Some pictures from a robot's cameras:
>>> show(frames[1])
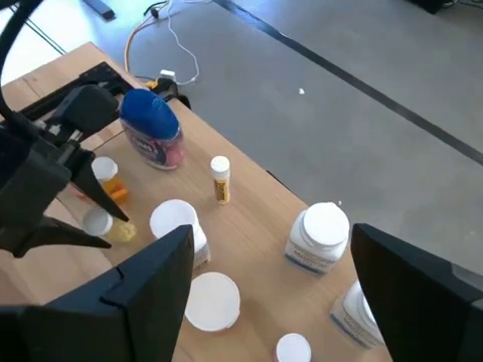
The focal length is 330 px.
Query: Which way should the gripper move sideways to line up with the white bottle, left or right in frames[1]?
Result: Right
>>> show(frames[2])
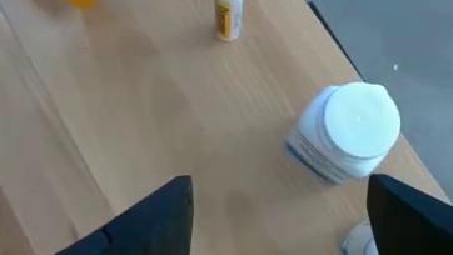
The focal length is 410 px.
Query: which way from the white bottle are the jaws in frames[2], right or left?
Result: Left
